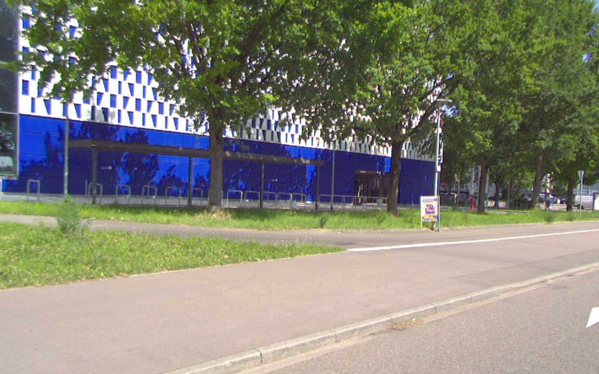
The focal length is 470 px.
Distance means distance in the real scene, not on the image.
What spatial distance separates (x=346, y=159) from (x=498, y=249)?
95.5ft

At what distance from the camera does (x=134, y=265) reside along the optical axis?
23.8 ft

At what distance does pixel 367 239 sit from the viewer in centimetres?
1275

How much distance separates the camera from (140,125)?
2755 cm

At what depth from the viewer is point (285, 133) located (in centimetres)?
3570

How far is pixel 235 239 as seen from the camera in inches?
389

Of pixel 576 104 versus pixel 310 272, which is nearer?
pixel 310 272

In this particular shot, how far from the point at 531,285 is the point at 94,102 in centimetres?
2370

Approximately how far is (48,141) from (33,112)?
148 cm

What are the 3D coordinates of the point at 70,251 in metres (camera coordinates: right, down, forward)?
(-3.59, 0.97, 7.51)

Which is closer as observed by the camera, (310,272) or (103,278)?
(103,278)

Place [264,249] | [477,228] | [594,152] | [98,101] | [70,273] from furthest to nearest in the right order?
[594,152], [98,101], [477,228], [264,249], [70,273]

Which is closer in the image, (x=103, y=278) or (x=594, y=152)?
(x=103, y=278)

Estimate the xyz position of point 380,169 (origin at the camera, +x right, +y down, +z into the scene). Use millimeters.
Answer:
(7708, -1586, 44809)

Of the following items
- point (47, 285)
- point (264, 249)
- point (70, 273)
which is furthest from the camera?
point (264, 249)

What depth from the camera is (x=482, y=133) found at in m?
28.0

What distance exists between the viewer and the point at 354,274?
786 cm

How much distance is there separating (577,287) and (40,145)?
78.5ft

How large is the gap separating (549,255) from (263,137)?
24.7m

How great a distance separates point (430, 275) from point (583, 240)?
10.9 metres

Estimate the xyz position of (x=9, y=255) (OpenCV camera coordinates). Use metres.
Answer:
(-4.26, 0.97, 7.08)

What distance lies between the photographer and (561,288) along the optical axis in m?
8.19

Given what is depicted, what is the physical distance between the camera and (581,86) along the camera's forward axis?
30.3m
